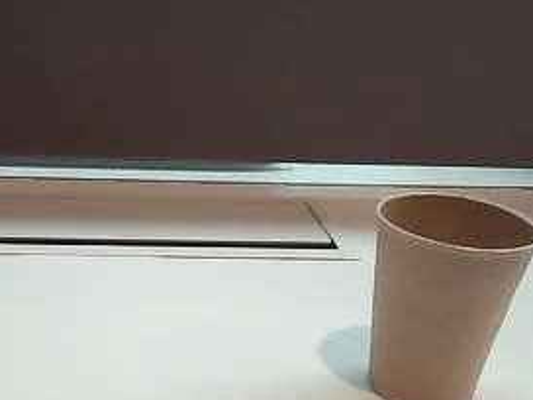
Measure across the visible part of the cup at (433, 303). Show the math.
Real size ≈ 5.9 cm
Endpoints: (372, 300), (507, 307)
Apparent size = √((507 - 372)² + (307 - 300)²) = 135 px
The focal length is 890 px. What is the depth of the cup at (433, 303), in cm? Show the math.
Distance = focal length × real size / apparent size = 890 × 5.9 / 135 = 38.9 cm
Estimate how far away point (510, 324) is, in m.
0.529
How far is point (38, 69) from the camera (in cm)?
66.9
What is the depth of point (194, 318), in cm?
51.5
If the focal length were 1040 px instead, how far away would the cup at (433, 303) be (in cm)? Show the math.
Distance = focal length × real size / apparent size = 1040 × 5.9 / 135 = 45.5 cm
